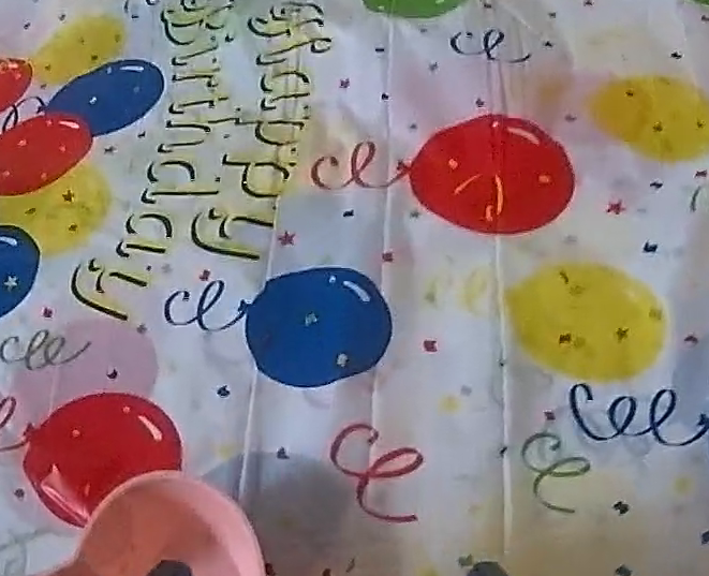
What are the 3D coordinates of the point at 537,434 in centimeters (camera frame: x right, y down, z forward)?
(4.8, 3.8, 20.3)

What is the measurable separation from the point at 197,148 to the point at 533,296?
0.418ft

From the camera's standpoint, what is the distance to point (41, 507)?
0.21 metres

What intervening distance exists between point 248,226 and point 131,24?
0.438 feet

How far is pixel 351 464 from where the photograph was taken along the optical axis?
206mm

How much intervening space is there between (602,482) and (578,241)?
0.07m

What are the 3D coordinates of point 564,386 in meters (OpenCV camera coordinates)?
(0.057, 0.026, 0.209)

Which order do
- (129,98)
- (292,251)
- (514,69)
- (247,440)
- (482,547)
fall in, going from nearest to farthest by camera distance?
(482,547) < (247,440) < (292,251) < (514,69) < (129,98)

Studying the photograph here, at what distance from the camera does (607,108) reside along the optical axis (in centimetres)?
25.8

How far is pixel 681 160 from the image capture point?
0.24 m

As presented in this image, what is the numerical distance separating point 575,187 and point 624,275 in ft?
0.11

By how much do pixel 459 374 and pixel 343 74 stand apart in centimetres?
12.5

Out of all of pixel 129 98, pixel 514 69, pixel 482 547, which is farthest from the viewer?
pixel 129 98

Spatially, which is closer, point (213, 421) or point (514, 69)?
point (213, 421)

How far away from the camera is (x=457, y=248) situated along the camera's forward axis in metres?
0.24

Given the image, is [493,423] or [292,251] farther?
[292,251]

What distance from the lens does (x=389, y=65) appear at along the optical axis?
28.2 centimetres

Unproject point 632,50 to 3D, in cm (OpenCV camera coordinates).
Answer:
(10.0, -8.8, 27.1)

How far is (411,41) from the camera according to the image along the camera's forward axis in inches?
11.29

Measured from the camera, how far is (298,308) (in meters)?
0.23

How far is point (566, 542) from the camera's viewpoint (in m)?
0.19

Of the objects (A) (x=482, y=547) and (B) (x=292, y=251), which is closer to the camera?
(A) (x=482, y=547)

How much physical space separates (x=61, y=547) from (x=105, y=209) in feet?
0.39
